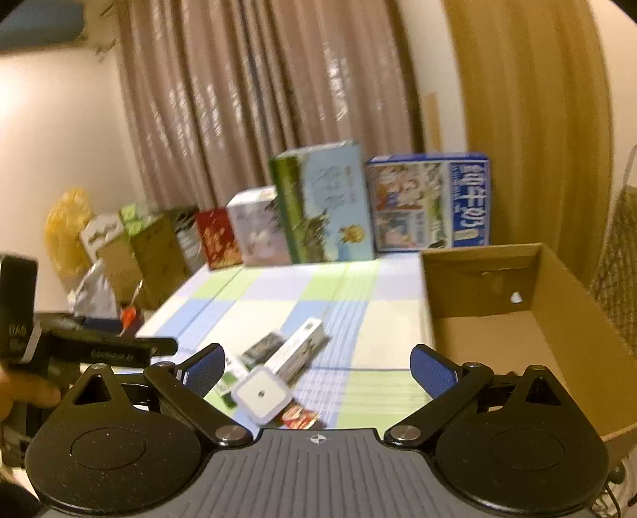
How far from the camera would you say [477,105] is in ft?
1.83

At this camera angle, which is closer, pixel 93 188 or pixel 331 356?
pixel 331 356

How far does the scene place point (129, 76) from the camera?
1.38 metres

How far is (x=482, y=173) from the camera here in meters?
0.55

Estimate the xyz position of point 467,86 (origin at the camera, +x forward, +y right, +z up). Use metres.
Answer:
(0.540, 0.359, 0.453)

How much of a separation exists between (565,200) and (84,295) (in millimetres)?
1774

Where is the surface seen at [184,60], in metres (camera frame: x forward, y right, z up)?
(1.321, -0.804, 1.304)

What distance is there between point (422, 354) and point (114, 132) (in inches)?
89.62

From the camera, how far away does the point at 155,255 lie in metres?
1.30

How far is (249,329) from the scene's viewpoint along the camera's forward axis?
559 mm

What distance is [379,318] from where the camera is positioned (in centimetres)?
51.6

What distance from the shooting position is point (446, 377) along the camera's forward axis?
92 mm

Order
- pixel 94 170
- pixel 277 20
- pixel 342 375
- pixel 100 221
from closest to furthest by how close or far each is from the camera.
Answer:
pixel 342 375 → pixel 277 20 → pixel 100 221 → pixel 94 170

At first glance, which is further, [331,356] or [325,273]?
[325,273]

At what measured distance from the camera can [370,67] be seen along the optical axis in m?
1.22

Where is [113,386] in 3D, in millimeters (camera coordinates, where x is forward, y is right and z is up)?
(64, -56, -30)

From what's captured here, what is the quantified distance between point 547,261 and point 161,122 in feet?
6.74

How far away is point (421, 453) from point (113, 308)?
1.41 meters

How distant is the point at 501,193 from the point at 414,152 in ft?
2.76

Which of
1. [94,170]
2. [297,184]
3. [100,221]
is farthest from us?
[94,170]

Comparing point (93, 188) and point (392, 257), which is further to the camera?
point (93, 188)

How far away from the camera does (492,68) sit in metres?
0.49

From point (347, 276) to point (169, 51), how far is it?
1790 mm
